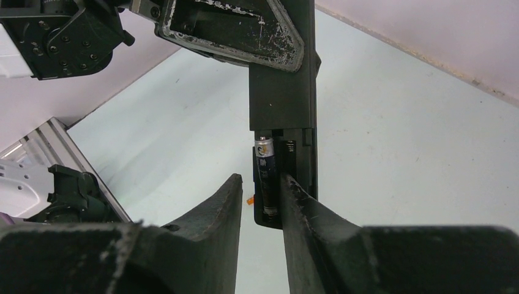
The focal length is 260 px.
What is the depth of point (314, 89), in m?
0.136
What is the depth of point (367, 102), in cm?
58.1
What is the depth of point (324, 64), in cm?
64.4
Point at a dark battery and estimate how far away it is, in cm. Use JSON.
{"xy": [264, 144], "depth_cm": 13.9}
